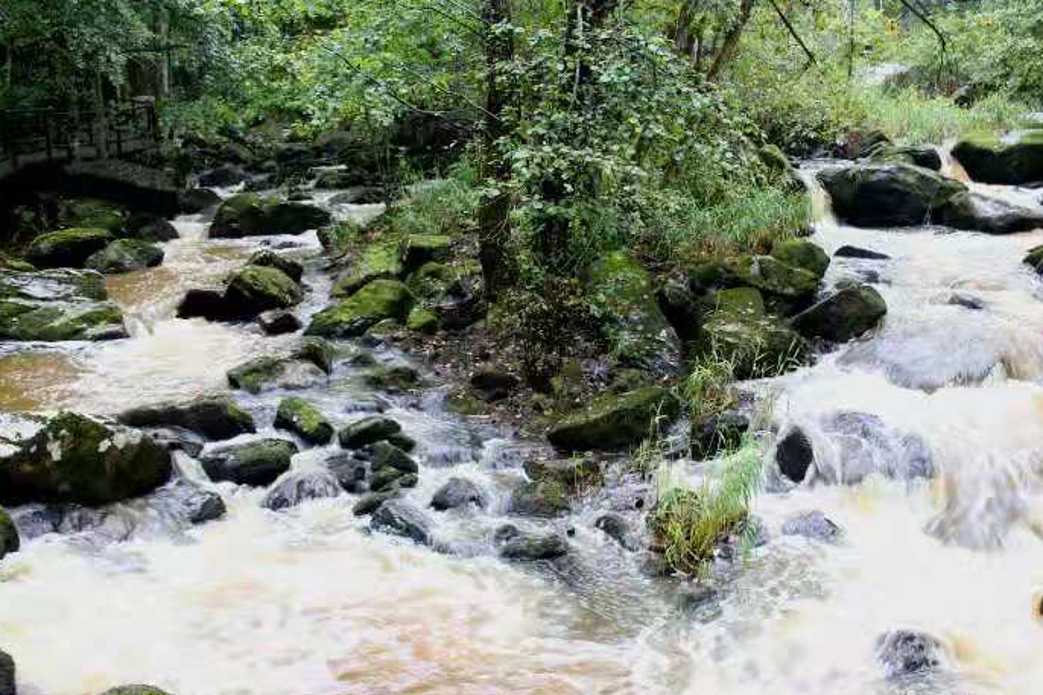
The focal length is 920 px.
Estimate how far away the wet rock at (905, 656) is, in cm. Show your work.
Edges: (877, 649), (941, 649)
Actual size ≈ 38.9 cm
Apparent size = 941 - 877 = 64 px
Depth = focal length * actual size / apparent size = 920 * 38.9 / 64 = 559.2 cm
